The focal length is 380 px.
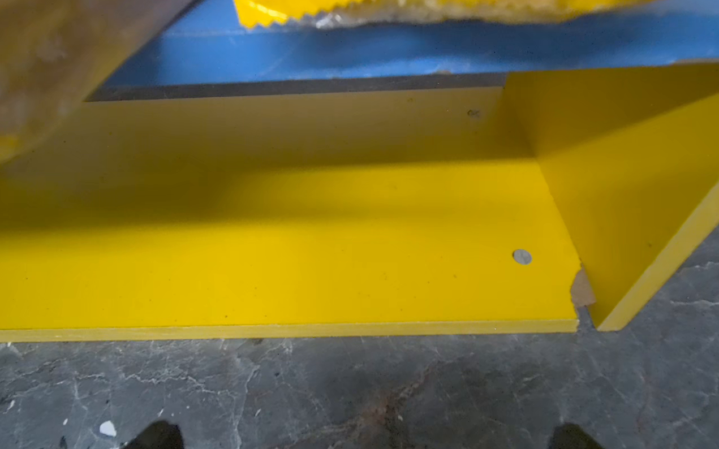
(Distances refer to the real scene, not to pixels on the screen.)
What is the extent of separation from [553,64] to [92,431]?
8.79 inches

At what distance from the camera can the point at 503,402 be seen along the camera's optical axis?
0.170m

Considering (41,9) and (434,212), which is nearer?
(41,9)

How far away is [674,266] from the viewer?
0.149 metres

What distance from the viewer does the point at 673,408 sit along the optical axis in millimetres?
165

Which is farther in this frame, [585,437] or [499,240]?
[499,240]

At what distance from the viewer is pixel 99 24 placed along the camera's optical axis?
0.249ft

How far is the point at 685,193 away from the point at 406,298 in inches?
4.73

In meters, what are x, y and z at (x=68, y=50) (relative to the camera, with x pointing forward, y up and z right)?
(0.071, 0.030, -0.054)

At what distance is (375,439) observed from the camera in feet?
0.539

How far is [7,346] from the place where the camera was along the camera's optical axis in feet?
0.663

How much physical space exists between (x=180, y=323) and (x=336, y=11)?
0.562 ft

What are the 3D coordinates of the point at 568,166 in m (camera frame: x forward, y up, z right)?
(0.211, 0.030, 0.118)

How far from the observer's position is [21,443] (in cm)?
17.2

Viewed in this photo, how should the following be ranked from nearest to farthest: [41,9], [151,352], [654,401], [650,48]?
[41,9], [650,48], [654,401], [151,352]

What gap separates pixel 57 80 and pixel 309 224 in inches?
6.39

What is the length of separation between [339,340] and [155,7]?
0.151 m

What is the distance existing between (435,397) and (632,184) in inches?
4.81

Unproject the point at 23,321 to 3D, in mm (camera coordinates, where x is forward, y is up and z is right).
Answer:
(201, -47, -174)

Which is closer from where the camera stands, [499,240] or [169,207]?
[499,240]

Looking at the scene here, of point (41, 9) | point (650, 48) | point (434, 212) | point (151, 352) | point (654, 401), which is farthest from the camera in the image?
point (434, 212)

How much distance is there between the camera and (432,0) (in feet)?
0.236

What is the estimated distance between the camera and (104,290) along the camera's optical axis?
0.688 feet
